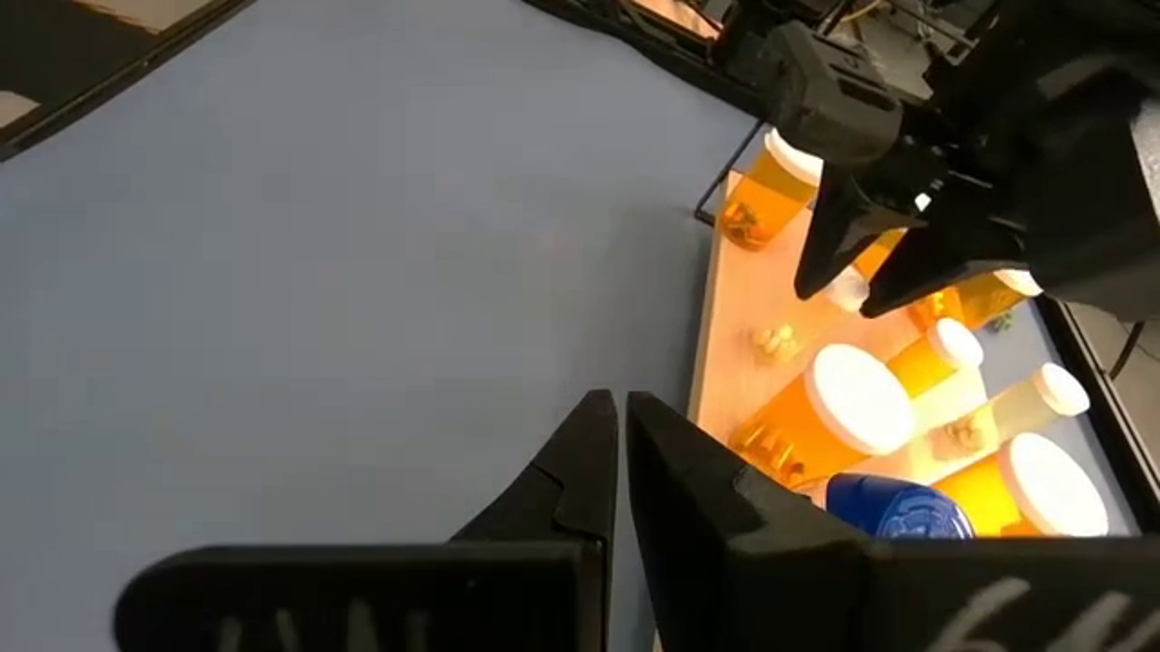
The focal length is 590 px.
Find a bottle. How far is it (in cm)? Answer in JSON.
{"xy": [1024, 491], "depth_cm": 23.0}
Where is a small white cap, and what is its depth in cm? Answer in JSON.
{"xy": [856, 392], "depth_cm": 22.0}
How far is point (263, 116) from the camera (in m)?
0.34
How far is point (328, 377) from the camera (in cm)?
26.7
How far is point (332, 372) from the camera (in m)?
0.27
